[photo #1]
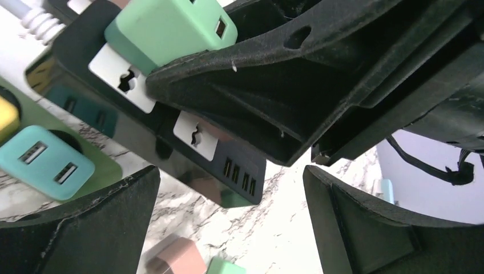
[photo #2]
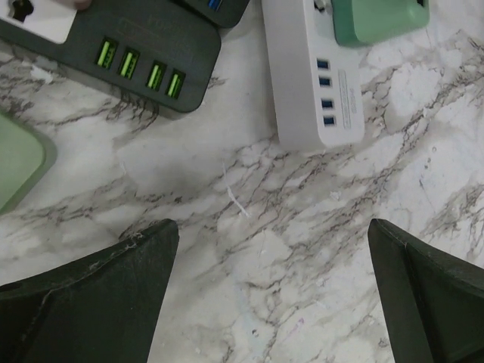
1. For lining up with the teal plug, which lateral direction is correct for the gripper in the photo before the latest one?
Left.
